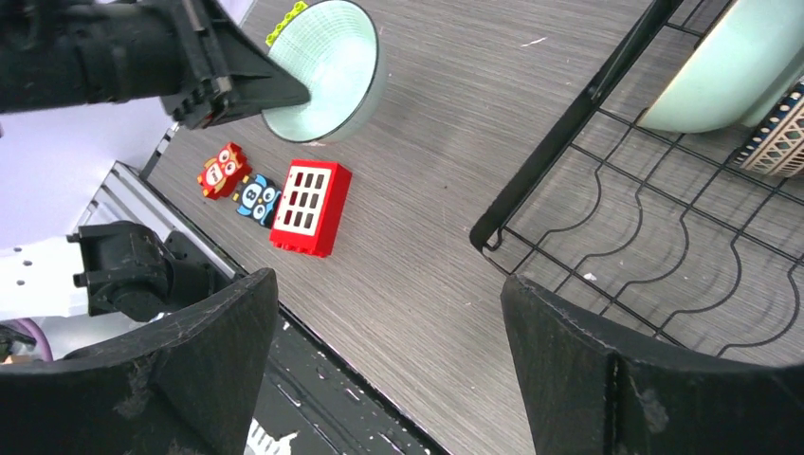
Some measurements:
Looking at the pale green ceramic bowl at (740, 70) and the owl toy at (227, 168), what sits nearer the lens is the pale green ceramic bowl.
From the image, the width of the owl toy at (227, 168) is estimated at 74 mm.
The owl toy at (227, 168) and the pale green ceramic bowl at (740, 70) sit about 505 mm from each other.
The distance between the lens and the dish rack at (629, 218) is 333 mm.
